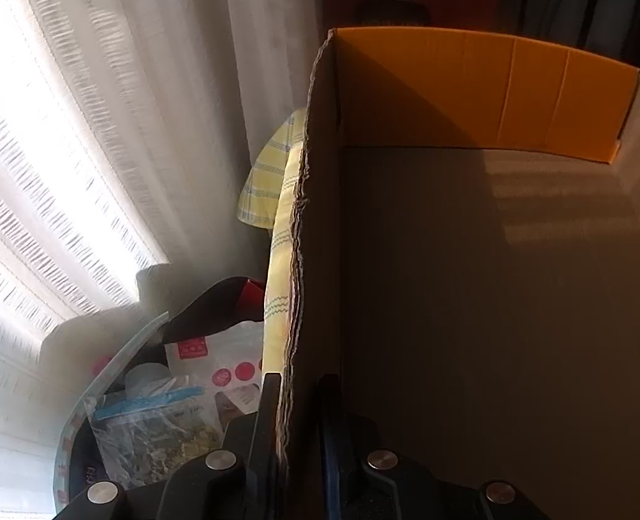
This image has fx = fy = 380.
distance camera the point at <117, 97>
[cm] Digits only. 25.8
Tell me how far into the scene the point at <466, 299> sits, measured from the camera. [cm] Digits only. 18.7
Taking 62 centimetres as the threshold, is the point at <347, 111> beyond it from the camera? no
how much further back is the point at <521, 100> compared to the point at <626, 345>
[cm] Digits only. 5.7
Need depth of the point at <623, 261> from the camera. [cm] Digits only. 19.4
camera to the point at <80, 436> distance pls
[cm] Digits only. 34.5
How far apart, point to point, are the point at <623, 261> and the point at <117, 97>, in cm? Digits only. 38.5
